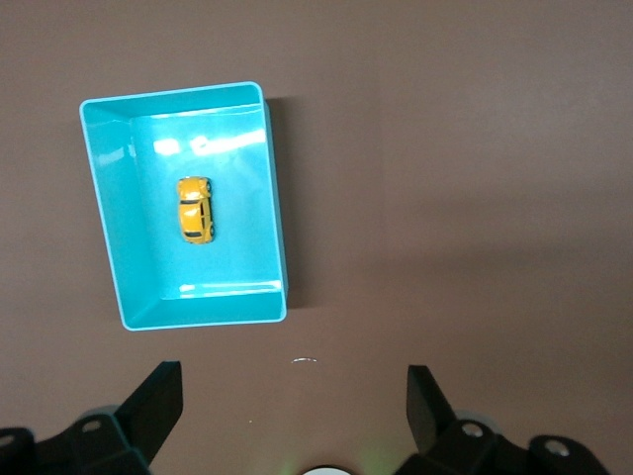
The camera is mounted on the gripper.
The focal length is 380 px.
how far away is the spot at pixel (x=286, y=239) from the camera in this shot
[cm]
about 62.1 cm

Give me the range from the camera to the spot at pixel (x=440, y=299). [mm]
about 634 mm

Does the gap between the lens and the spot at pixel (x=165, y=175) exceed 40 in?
no

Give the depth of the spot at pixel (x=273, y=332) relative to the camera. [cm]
about 65.4 cm

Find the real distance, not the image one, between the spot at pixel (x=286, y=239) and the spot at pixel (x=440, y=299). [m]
about 0.273 m

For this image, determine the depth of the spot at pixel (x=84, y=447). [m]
about 0.097 m

